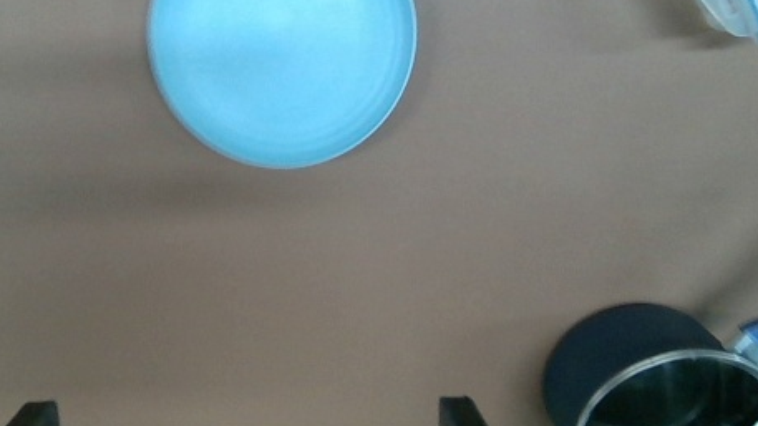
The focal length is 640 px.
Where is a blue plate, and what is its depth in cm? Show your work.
Position in the image: (284, 12)
Edges: (150, 33), (415, 33)
Apparent size = 415 − 150 = 265 px
Real size ≈ 20.5 cm
Distance = focal length × real size ÷ apparent size = 640 × 20.5 ÷ 265 = 49.5 cm
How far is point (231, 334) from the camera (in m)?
0.582
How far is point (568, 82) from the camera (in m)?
0.509
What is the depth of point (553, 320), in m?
0.572
